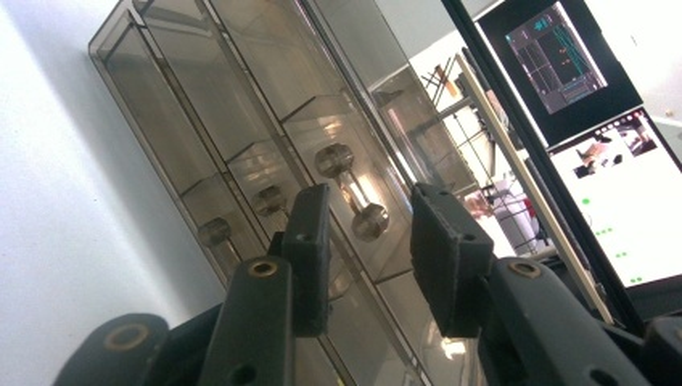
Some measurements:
depth check: the dumbbell-shaped drawer handle @ (351,188) vs the surface at (452,258), which is farther
[a] the dumbbell-shaped drawer handle @ (351,188)
[b] the surface at (452,258)
Answer: a
How far off is the drawer box @ (200,121) from whoever took this picture?
[a] 0.313 m
[b] 0.148 m
Answer: b
Roughly how far is the dumbbell-shaped drawer handle @ (351,188) from the drawer box @ (200,121) in the actual scene?
[a] 0.121 m
[b] 0.073 m
Answer: b
I want to know how far the surface at (509,69) is from the camera.
[a] 0.428 m
[b] 0.812 m
[c] 1.544 m
Answer: c
